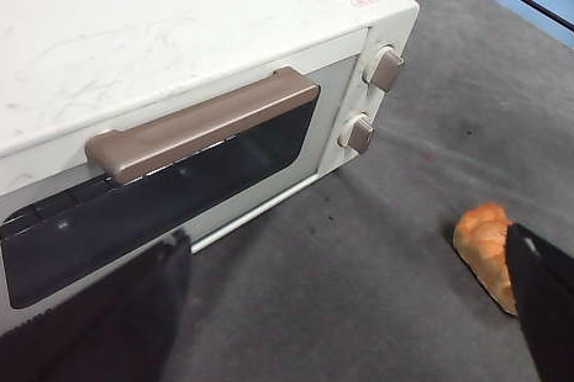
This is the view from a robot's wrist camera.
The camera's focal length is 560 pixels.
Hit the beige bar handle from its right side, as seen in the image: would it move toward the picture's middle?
no
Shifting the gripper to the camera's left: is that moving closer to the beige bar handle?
yes
